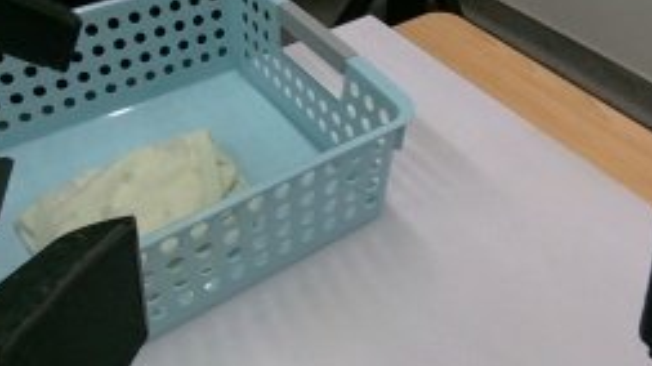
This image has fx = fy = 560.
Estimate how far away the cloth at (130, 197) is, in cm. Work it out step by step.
Actual size ≈ 12.9 cm
Edges: (27, 246), (225, 153)
Size in the image = sqrt((225 - 27)^2 + (246 - 153)^2) = 219 px
Distance from the camera = focal length * actual size / size in the image = 560 * 12.9 / 219 = 33.0 cm
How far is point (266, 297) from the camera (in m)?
0.32
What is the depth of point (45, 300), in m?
0.07
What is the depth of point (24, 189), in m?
0.36
